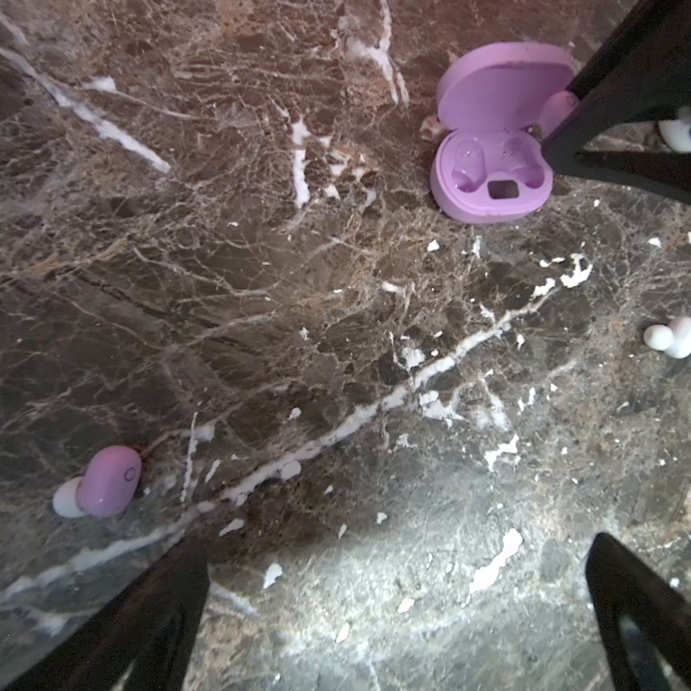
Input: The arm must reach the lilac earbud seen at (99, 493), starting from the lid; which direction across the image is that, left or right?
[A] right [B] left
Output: [B]
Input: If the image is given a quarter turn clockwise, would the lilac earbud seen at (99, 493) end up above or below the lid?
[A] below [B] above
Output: [B]
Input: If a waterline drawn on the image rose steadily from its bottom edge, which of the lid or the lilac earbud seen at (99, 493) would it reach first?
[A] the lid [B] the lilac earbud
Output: [B]
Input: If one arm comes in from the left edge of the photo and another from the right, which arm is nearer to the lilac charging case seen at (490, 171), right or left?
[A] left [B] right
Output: [B]
